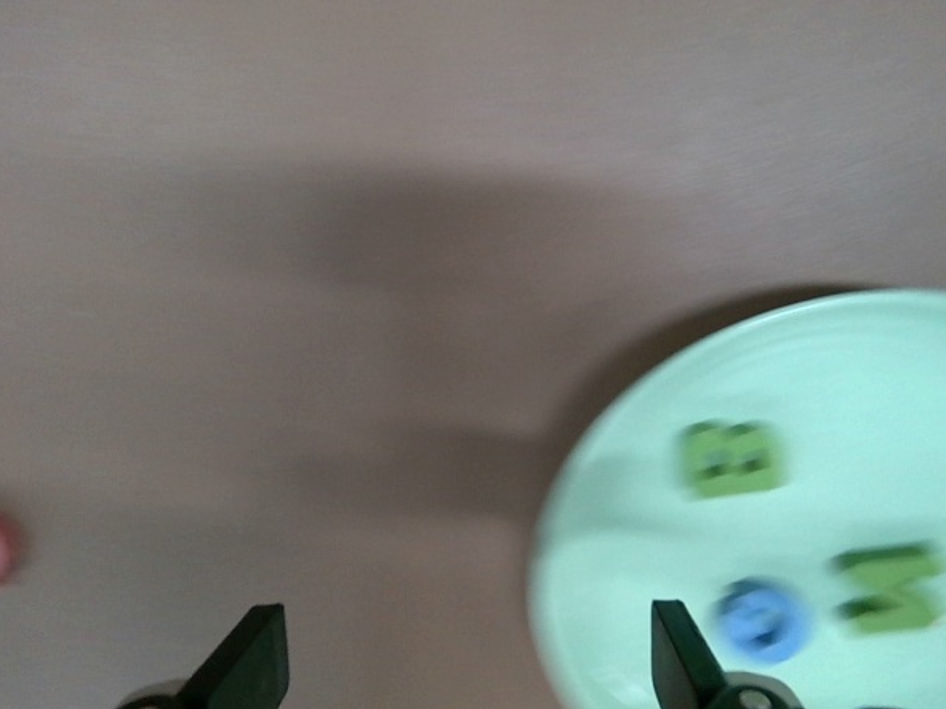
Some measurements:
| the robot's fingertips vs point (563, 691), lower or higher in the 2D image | higher |
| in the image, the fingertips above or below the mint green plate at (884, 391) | below |
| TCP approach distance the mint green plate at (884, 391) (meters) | 0.04 |
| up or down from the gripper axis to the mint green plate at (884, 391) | up |
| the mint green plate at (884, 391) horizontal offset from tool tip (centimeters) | right by 13 |
